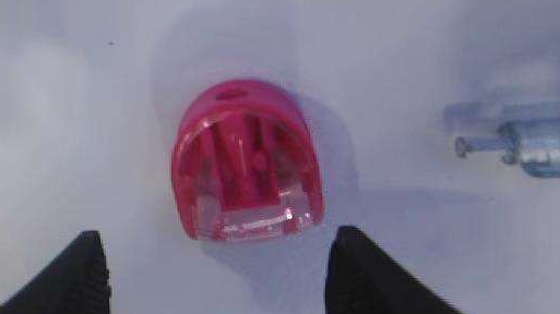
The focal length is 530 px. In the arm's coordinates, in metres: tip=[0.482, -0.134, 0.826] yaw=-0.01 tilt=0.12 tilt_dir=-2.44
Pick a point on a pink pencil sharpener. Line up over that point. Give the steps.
Pink pencil sharpener: at (246, 173)
Spot straight below the gripper: (216, 206)
Offset right in the image ≈ 0.007 m
Offset up in the image ≈ 0.009 m
Image right, in the arm's axes = (cos(yaw), sin(yaw)) = (cos(-0.01), sin(-0.01)) = (1.000, -0.010)
Image up, in the arm's axes = (-sin(yaw), cos(yaw)) = (0.010, 1.000)
Move = offset right × image right + offset up × image up = 0.007 × (1.000, -0.010) + 0.009 × (0.010, 1.000) = (0.007, 0.009) m
New position = tip + move = (0.482, -0.134) + (0.007, 0.009) = (0.489, -0.125) m
Length of the move = √(0.007² + 0.009²) = 0.011 m
Lined up to begin with (within 0.02 m)? 0.011 < 0.02, so yes
